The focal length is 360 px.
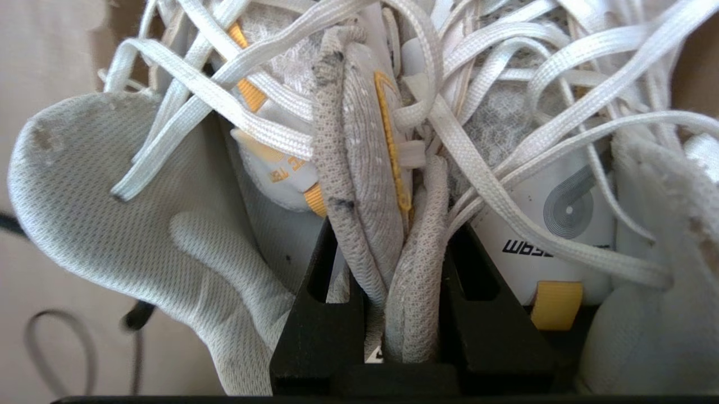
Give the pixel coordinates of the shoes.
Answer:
(360, 139)

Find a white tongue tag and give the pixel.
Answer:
(562, 224)

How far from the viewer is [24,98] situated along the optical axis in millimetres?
452
